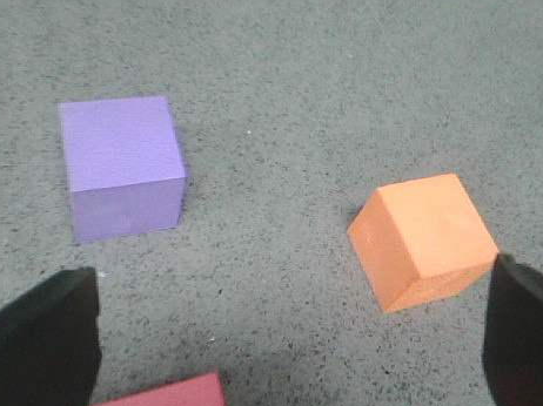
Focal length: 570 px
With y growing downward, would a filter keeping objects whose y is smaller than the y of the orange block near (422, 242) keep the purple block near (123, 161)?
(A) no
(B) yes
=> (B) yes
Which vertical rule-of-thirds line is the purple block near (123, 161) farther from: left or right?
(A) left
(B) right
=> (B) right
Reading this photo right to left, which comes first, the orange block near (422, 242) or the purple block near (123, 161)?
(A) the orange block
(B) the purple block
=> (A) the orange block
